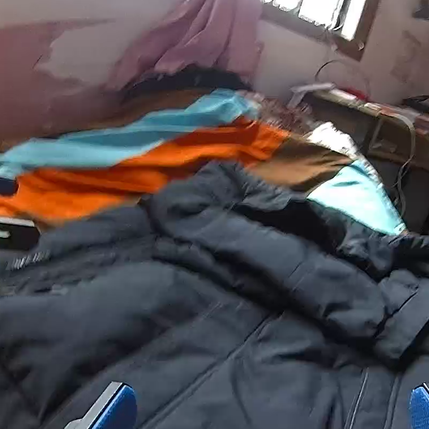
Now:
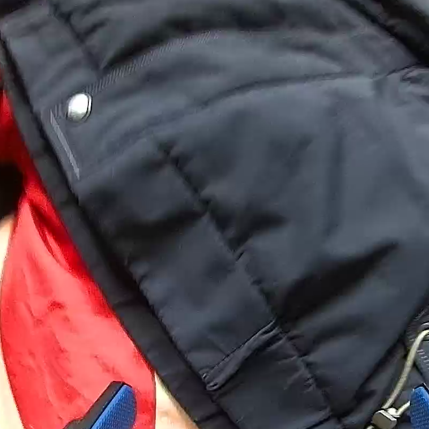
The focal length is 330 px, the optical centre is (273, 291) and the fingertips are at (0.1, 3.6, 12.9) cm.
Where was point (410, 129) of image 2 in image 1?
[265, 407]
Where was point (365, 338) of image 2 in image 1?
out of view
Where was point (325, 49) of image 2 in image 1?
[191, 343]
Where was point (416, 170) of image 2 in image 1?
out of view
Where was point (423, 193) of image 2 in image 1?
out of view
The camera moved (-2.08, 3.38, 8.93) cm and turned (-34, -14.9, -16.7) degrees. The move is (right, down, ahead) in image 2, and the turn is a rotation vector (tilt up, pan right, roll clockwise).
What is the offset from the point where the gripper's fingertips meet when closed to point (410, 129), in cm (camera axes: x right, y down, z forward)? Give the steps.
In image 1: (265, 407)
Lens distortion: too large to triangulate
Depth ≈ 14.9 cm
Right of the camera ≈ 7.3 cm
Down from the camera ≈ -8.6 cm
From the fingertips = (right, down, depth) - fingertips = (7.3, -8.6, 14.9) - (0.1, 3.6, 12.9) = (7.2, -12.2, 2.0) cm
Between the fingers? no
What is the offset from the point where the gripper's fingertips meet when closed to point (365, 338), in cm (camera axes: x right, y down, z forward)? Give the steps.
In image 1: out of view, so can't triangulate
Depth ≈ 12.2 cm
Right of the camera = (x - centre x) × depth / focal length = (365 - 273) × 12.2 / 330 = 3.4 cm
Down from the camera = (y - centre y) × depth / focal length = (338 - 291) × 12.2 / 330 = 1.7 cm
From the fingertips = (right, down, depth) - fingertips = (3.4, 1.7, 12.2) - (0.1, 3.6, 12.9) = (3.3, -1.9, -0.7) cm
Between the fingers? no
